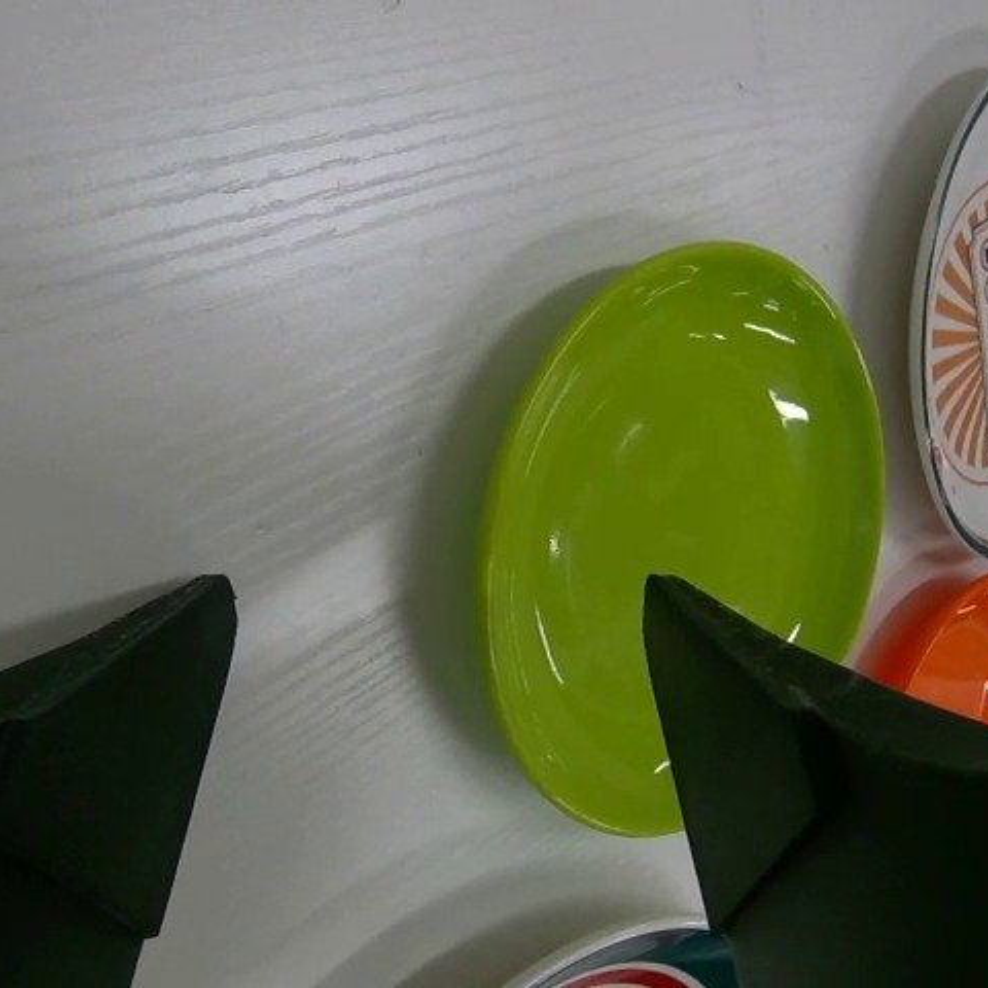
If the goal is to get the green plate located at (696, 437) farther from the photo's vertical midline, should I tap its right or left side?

Left

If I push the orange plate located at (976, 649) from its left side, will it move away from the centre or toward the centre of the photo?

Away from the centre

